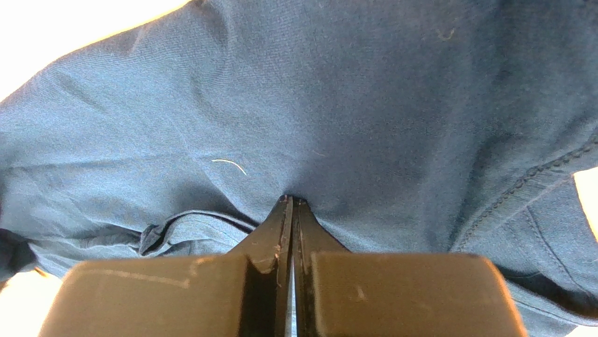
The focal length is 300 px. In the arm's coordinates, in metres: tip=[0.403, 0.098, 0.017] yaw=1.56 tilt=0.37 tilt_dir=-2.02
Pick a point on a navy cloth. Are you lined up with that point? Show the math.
Navy cloth: at (337, 126)
Spot straight below the gripper: (293, 202)
Gap right in the picture ≈ 0.017 m
Gap up in the picture ≈ 0.048 m
Picture right, in the arm's axes = (cos(yaw), sin(yaw)) = (cos(1.56), sin(1.56)) = (0.011, 1.000)
Picture up, in the arm's axes = (-sin(yaw), cos(yaw)) = (-1.000, 0.011)
Move = gap right × picture right + gap up × picture up = 0.017 × (0.011, 1.000) + 0.048 × (-1.000, 0.011) = (-0.048, 0.018) m
New position = tip + move = (0.403, 0.098) + (-0.048, 0.018) = (0.355, 0.116) m
Length of the move = √((-0.048)² + 0.018²) = 0.051 m
Lined up (within 0.02 m)? 0.051 ≥ 0.02, so no
